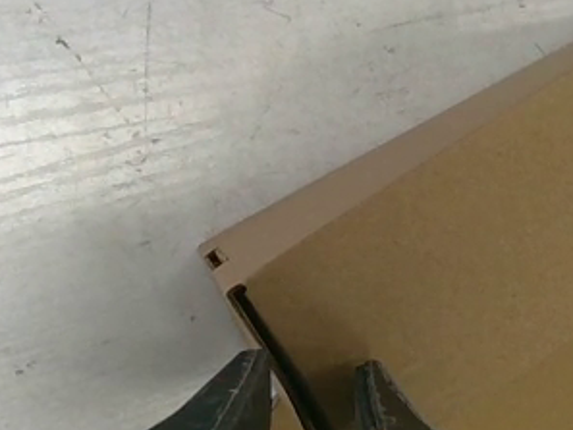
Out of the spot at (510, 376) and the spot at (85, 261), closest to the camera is the spot at (510, 376).
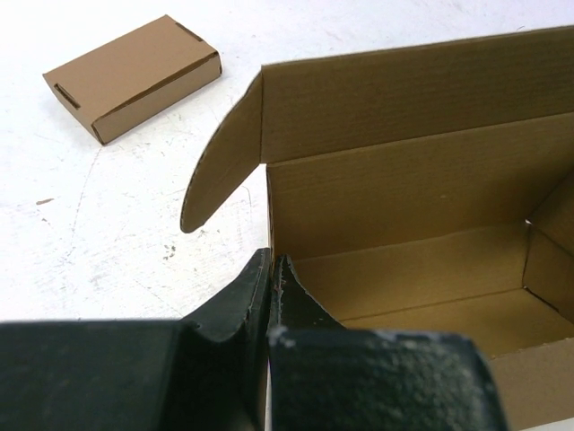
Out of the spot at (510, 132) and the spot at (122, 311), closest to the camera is the spot at (510, 132).
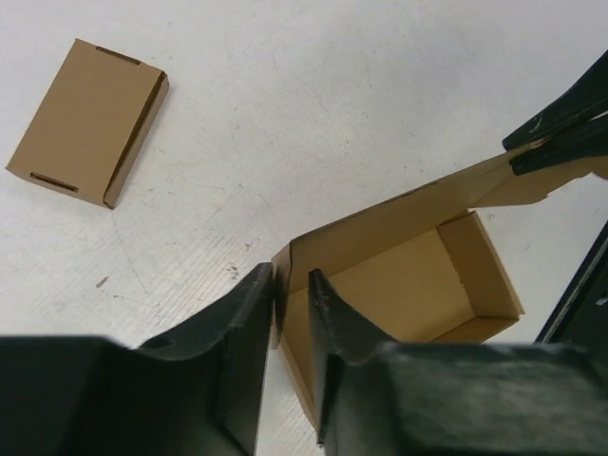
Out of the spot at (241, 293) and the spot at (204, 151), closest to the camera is the spot at (241, 293).
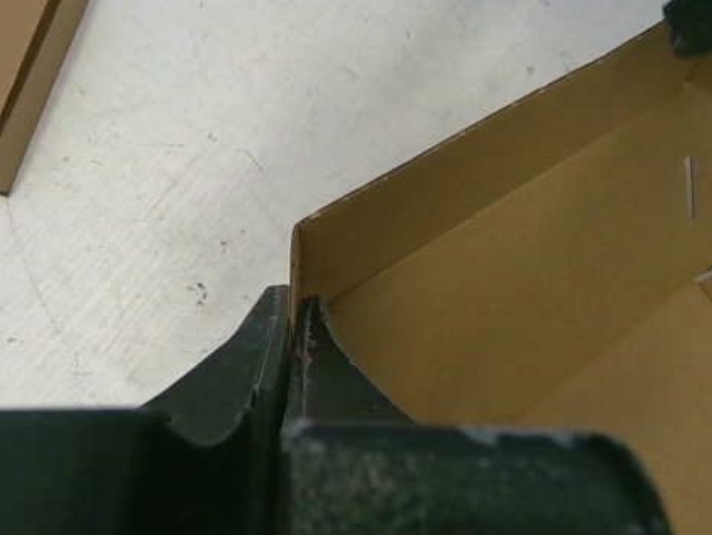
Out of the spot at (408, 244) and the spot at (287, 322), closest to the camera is the spot at (287, 322).
